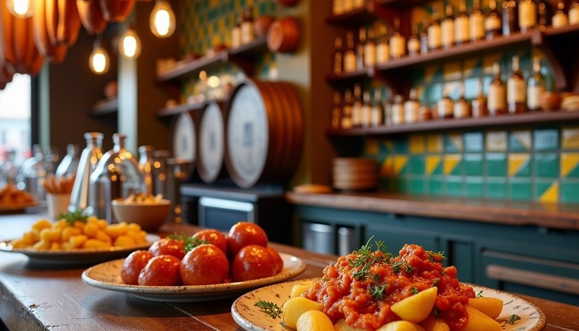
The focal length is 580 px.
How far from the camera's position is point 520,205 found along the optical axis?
2434 mm

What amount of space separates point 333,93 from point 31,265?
278 centimetres

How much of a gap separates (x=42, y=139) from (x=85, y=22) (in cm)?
569

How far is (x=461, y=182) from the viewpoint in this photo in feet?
10.4

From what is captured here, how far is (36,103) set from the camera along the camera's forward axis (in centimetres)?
757

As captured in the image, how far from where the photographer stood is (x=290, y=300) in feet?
2.40

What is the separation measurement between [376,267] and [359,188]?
2.83m

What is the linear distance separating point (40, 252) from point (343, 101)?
2845mm

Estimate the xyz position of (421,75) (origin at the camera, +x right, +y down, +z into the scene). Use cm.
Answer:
(79, -54, 342)

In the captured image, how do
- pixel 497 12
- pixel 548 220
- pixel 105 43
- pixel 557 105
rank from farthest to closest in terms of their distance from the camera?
1. pixel 105 43
2. pixel 497 12
3. pixel 557 105
4. pixel 548 220

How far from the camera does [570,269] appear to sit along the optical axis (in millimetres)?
2011

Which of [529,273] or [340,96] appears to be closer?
[529,273]

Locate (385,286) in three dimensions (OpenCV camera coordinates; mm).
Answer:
(111, 141, 664)

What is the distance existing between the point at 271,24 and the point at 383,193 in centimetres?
146

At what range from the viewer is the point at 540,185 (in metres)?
2.79

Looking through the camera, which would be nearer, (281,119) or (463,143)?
(463,143)

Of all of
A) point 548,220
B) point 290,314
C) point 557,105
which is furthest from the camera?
point 557,105

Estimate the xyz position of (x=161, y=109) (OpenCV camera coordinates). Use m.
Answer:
(-1.30, -0.57, 5.92)

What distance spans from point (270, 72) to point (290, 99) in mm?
834

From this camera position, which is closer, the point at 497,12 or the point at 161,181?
the point at 161,181

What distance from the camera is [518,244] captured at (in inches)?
86.4

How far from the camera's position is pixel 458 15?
306cm

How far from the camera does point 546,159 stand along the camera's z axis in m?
2.75
